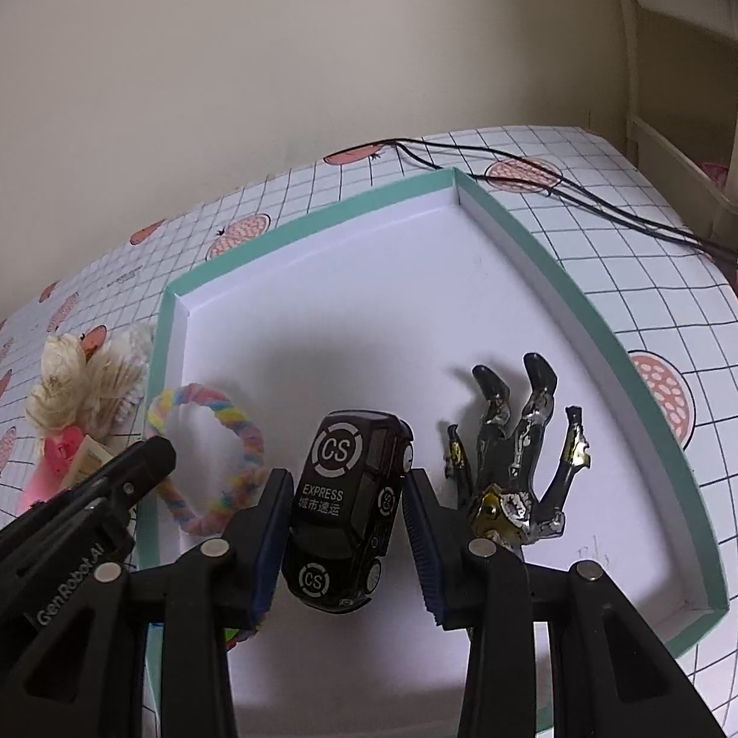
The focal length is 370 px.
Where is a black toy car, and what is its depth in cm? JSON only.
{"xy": [361, 453], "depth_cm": 10.9}
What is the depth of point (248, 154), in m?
0.384
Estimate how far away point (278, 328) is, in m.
0.222
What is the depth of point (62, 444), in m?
0.183
